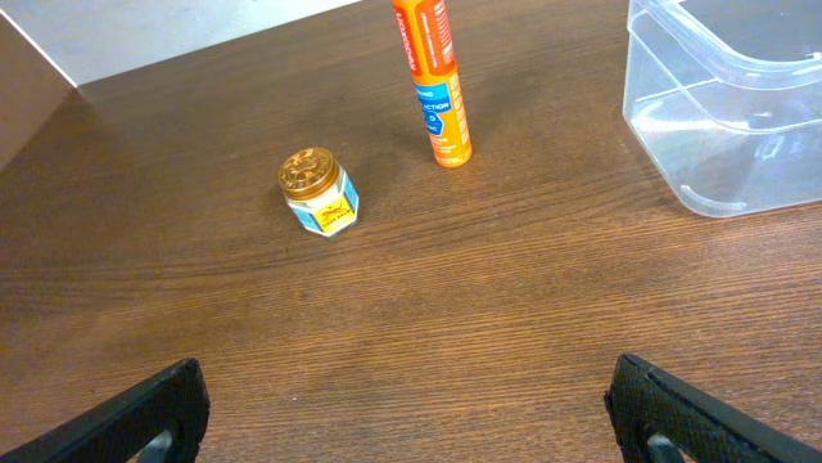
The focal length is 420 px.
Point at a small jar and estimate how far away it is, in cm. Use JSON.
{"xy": [315, 181], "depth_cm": 26.1}
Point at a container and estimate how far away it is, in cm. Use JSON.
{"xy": [443, 126], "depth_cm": 27.8}
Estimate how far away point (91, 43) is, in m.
0.586
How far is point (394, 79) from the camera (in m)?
0.403
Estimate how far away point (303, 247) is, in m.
0.296
